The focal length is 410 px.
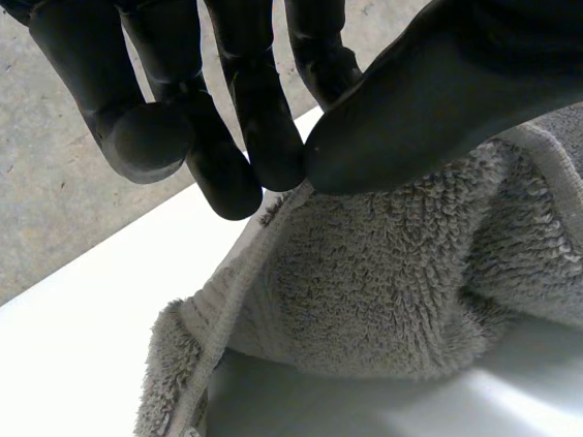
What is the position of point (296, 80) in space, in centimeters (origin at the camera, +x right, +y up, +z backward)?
(0.9, 25.0, -73.8)

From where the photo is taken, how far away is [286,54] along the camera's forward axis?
721mm

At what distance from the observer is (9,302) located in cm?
56.0

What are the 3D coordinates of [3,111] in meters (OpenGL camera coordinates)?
(-0.385, 0.144, -0.545)

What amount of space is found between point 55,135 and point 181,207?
0.662 feet

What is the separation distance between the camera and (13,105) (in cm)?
54.9

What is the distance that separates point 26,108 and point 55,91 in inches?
1.75

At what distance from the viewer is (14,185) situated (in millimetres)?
563

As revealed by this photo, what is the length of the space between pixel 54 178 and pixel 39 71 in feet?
0.475

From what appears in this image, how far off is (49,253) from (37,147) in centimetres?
15.4

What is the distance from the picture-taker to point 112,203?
0.625 metres

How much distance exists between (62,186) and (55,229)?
0.213 ft

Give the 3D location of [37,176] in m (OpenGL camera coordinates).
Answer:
(-0.359, 0.060, -0.574)

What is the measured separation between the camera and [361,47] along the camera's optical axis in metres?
0.793

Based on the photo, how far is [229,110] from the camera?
2.257 ft

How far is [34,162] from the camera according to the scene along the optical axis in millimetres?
570

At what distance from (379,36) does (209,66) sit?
361mm

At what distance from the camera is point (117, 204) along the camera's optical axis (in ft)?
2.065
